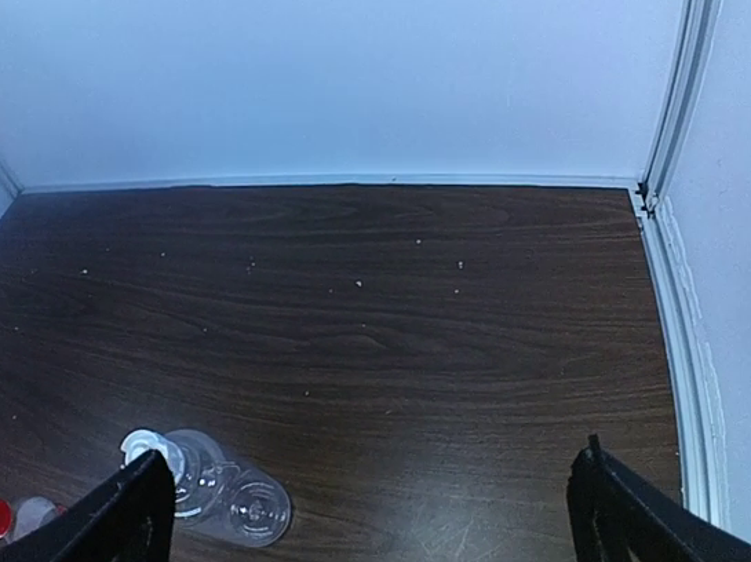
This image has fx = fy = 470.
### Keeping the small slim bottle @ x=14, y=514 visible while masking the wider bottle @ x=228, y=500, from which side of the image should a card slide in: left or right?
right

### If the camera panned left, would the wider bottle @ x=228, y=500's distance from the centre of the view grow?
no

### If this image were rotated 180 degrees, which side of the small slim bottle @ x=14, y=514 would the gripper be on, left or right?
left

